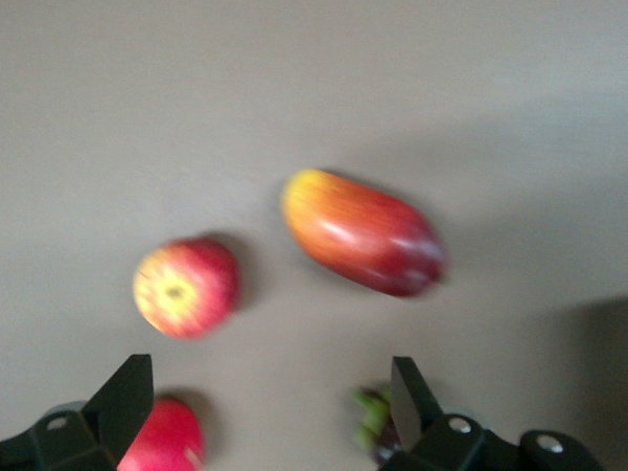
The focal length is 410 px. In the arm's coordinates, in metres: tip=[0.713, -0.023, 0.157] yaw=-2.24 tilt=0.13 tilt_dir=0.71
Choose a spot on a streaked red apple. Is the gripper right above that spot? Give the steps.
Streaked red apple: at (169, 444)
Where the gripper would land: (310, 289)
Error right in the picture ≈ -0.101 m
Error up in the picture ≈ -0.106 m
Picture right, in the arm's axes = (cos(yaw), sin(yaw)) = (cos(-2.24), sin(-2.24)) = (-0.620, -0.784)
Picture up, in the arm's axes = (-sin(yaw), cos(yaw)) = (0.784, -0.620)
Move = error right × picture right + error up × picture up = -0.101 × (-0.620, -0.784) + (-0.106) × (0.784, -0.620) = (-0.020, 0.145) m
Target = tip + move = (0.713, -0.023) + (-0.020, 0.145) = (0.693, 0.122) m
Distance to move = √((-0.020)² + 0.145²) = 0.146 m
Lined up (within 0.02 m)? 0.146 ≥ 0.02, so no
